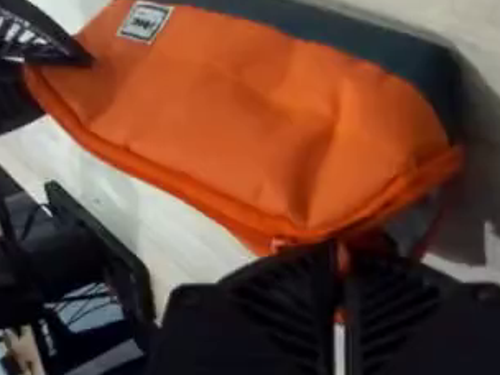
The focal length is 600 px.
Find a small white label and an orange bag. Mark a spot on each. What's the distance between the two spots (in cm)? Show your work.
Small white label: at (150, 13), depth ≈ 28.7 cm
Orange bag: at (267, 104), depth ≈ 22.5 cm
Gap in the image plane ≈ 8.2 cm
Depth gap = 28.7 − 22.5 = 6.2 cm
Total distance = √(gap in the image plane² + depth gap²) = √(8.2² + 6.2²) = 10.3 cm
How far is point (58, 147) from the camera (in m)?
0.59
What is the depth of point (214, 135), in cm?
22.8
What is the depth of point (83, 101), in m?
0.27
